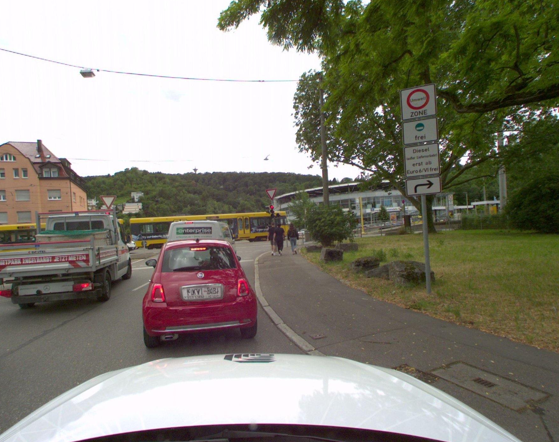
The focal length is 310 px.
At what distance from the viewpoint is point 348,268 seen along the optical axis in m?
9.61

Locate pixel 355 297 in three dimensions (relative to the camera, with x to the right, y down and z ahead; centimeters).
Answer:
(152, 156, 645)

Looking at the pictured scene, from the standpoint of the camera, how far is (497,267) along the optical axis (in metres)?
8.37

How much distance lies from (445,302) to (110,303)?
686cm

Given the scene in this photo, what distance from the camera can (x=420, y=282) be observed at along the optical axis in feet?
22.3

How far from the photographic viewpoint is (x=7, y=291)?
5.52 metres

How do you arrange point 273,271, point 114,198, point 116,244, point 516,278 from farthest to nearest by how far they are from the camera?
point 114,198 → point 273,271 → point 116,244 → point 516,278

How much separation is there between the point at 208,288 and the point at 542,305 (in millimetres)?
5011

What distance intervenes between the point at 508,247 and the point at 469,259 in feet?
11.5

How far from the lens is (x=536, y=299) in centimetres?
527

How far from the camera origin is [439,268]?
8954mm

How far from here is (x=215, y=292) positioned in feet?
13.3

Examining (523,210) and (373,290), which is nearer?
(373,290)

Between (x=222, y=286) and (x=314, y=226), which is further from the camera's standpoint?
(x=314, y=226)

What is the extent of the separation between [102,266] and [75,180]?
54128mm

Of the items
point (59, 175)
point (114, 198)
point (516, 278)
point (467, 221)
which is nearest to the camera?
point (516, 278)

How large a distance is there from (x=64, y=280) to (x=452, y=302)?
767cm

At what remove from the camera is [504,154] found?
20.1m

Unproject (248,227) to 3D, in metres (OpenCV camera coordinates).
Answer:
(-3.90, 0.80, 35.78)

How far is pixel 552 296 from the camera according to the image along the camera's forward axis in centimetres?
542

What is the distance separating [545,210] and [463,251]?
13.3 meters

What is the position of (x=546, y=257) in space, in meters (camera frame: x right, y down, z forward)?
(7.27, 1.02, 9.35)

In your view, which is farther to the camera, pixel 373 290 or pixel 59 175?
pixel 59 175
